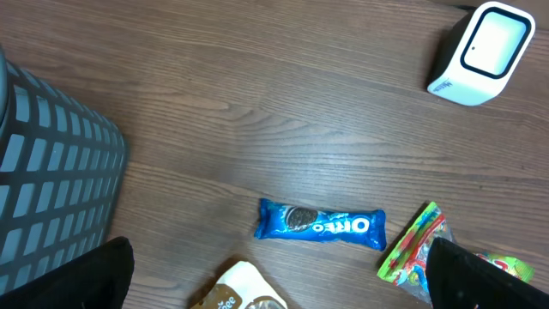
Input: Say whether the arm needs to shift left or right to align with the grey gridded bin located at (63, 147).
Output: left
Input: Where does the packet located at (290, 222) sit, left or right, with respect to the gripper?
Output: right
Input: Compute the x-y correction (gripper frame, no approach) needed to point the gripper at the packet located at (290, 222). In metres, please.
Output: 0.020 metres to the right and 0.188 metres down
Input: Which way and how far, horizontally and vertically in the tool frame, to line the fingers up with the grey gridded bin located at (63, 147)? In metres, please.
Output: 0.185 metres to the left and 0.028 metres down
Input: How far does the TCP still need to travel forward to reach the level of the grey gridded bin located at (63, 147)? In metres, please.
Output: 0.148 metres
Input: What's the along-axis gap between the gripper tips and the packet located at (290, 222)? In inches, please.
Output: 9.6 inches
